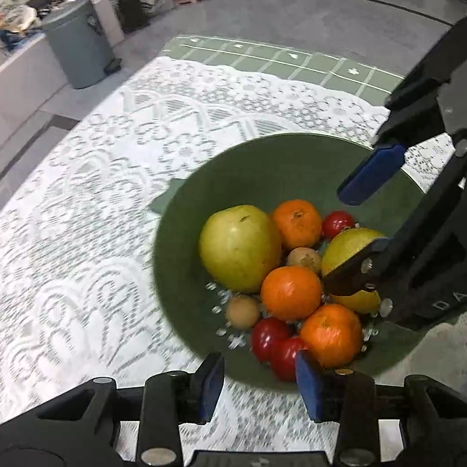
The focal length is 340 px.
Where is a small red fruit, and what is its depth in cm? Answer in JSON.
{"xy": [337, 221], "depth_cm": 27.7}
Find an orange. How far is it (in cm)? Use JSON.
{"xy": [291, 291], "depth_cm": 23.6}
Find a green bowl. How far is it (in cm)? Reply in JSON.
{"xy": [263, 172], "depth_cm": 27.4}
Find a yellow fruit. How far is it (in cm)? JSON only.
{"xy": [349, 242], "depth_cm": 23.5}
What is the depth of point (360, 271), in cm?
15.4
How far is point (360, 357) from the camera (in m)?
0.235
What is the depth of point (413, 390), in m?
0.086
